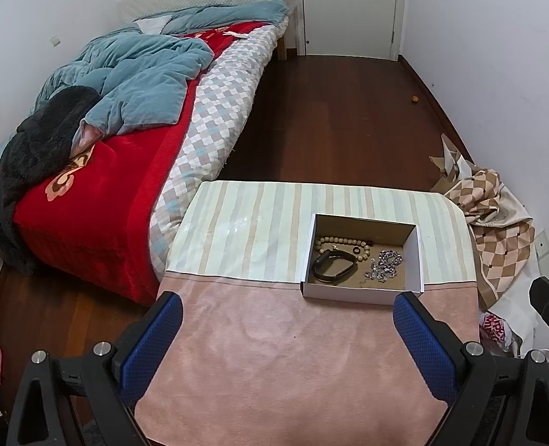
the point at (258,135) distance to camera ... 53.8 inches
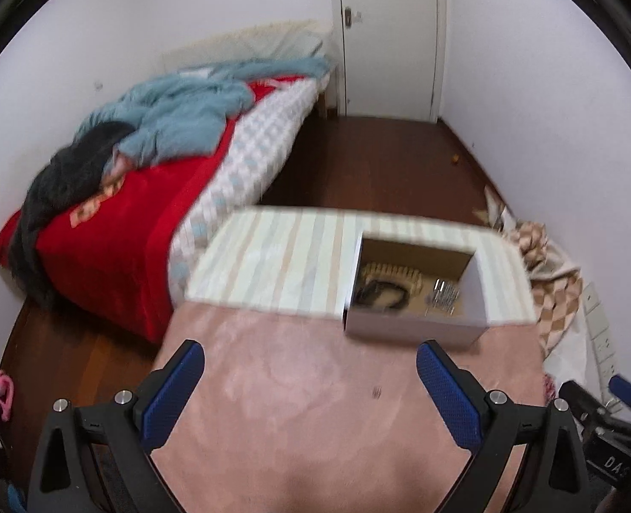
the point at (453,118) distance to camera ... 66.3 inches
